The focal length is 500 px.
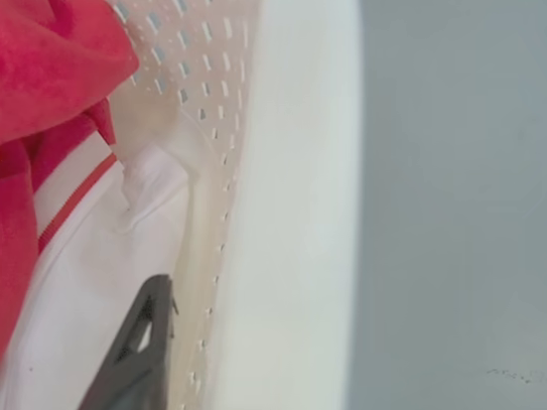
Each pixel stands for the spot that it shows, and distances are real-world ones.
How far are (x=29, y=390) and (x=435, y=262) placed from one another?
0.564 feet

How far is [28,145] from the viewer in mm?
153

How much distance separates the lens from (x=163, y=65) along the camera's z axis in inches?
7.32

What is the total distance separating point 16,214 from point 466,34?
0.216m

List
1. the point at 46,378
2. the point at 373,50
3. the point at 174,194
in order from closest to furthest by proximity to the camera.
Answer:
1. the point at 46,378
2. the point at 174,194
3. the point at 373,50

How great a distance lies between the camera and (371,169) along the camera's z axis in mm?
235

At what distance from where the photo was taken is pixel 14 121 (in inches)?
4.95

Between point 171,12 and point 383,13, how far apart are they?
0.125 metres

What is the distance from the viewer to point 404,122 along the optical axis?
240 millimetres

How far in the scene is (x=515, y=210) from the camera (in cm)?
23.3

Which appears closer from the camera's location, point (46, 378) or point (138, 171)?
point (46, 378)

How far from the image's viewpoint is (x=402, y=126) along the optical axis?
240mm

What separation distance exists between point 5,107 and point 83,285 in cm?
6.7

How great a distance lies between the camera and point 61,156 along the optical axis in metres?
0.160

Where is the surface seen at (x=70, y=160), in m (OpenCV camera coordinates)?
(-0.069, -0.015, 0.162)

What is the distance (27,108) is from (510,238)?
0.655 feet

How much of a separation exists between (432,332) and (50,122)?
0.173m

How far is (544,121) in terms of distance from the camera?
243 mm

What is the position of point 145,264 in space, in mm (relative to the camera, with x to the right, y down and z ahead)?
(-49, 23, 183)

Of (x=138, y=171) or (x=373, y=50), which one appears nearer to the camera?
(x=138, y=171)

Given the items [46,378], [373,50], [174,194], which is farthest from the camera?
[373,50]

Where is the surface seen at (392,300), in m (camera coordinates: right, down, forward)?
(0.050, 0.042, 0.221)
